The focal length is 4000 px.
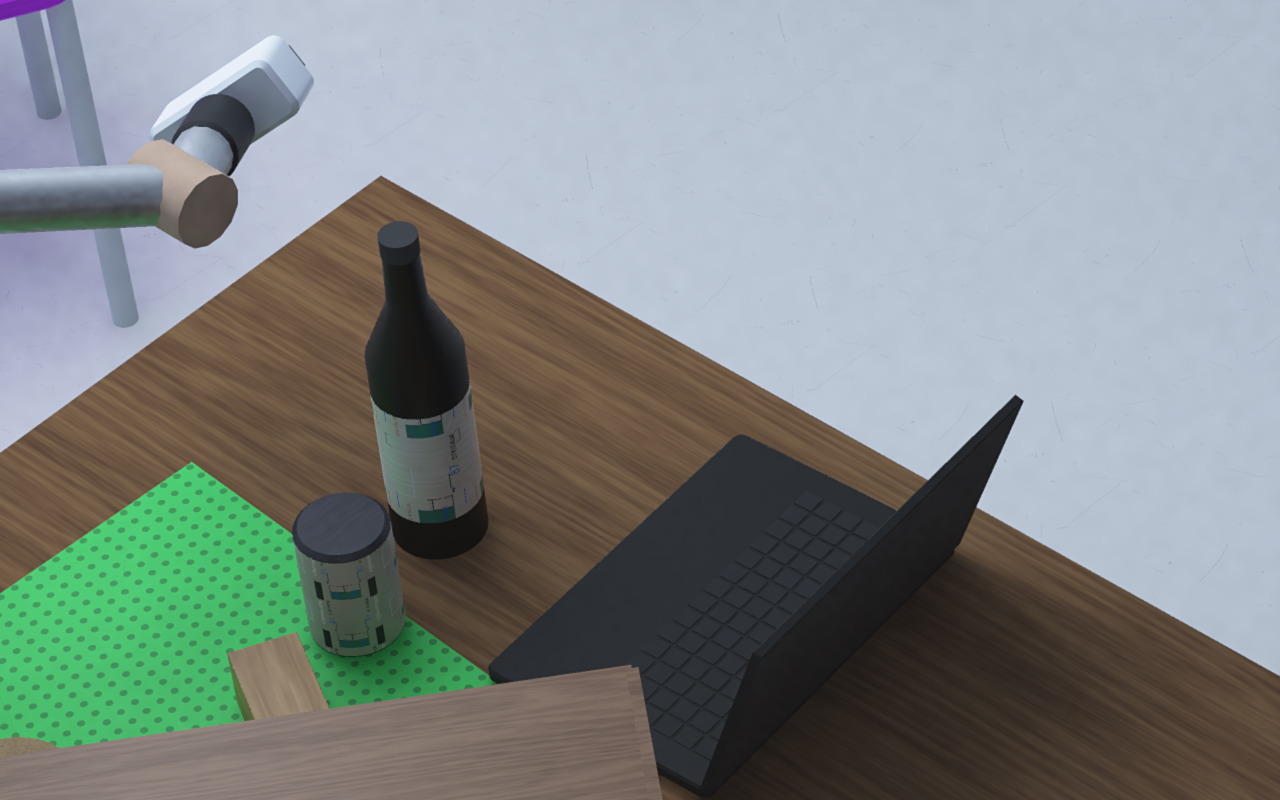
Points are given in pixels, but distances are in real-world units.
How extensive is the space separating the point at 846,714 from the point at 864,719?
0.01m

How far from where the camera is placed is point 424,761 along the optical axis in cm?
265.3

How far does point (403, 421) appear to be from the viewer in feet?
9.86

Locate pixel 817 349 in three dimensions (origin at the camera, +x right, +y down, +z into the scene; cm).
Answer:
(18.4, -5.2, 414.7)

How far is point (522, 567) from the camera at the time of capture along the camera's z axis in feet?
10.14

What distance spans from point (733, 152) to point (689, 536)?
136.2 cm

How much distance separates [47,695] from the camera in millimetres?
3024

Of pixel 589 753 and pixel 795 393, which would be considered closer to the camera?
pixel 589 753

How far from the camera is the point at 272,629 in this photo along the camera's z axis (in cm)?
305.8

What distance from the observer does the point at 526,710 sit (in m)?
2.68

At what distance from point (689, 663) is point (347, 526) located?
0.28 m

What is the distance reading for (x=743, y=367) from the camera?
162.80 inches

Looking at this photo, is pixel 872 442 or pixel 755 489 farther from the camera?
pixel 872 442

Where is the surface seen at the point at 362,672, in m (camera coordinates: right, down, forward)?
(-0.210, 0.206, 3.019)

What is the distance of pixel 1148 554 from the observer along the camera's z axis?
12.791 feet

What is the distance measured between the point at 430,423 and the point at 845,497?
33.7cm

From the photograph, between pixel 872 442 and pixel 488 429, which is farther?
pixel 872 442
